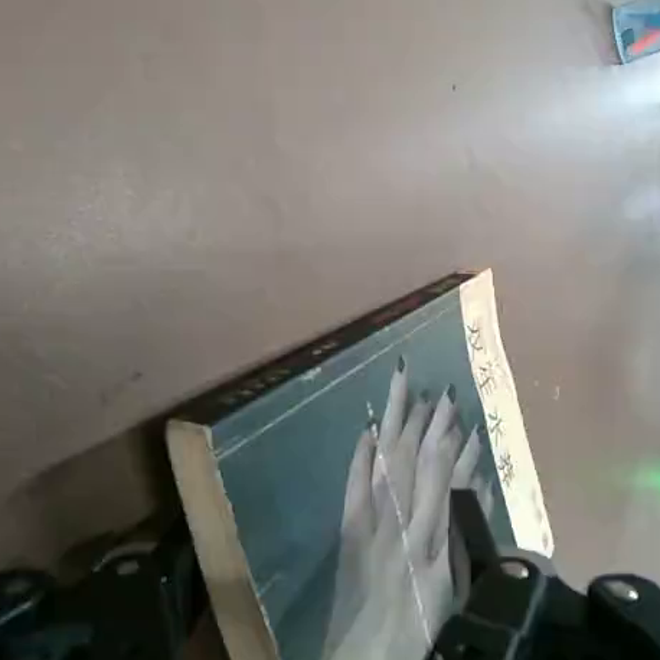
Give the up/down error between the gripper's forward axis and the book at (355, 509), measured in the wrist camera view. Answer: Down 0.2 cm.
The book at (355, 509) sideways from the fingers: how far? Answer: Right 0.4 cm.
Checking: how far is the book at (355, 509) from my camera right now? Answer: 16.1 cm.
